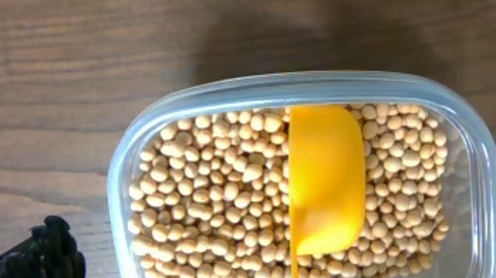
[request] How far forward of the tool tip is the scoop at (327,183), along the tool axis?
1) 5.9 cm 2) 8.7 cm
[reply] 2
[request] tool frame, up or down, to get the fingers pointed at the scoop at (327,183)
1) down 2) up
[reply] 1
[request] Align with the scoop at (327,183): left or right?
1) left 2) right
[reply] 2
